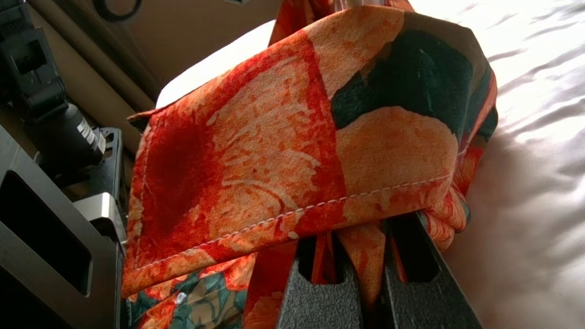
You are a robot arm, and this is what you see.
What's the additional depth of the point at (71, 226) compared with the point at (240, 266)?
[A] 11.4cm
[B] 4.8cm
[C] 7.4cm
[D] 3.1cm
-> C
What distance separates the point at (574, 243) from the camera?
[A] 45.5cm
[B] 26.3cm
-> B
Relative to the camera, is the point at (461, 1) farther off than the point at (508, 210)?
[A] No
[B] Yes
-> B
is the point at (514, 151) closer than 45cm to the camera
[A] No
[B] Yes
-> B
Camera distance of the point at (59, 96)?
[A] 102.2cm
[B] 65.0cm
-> B
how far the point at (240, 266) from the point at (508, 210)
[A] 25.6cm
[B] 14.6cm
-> A
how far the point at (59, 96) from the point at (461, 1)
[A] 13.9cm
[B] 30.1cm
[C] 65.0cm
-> C
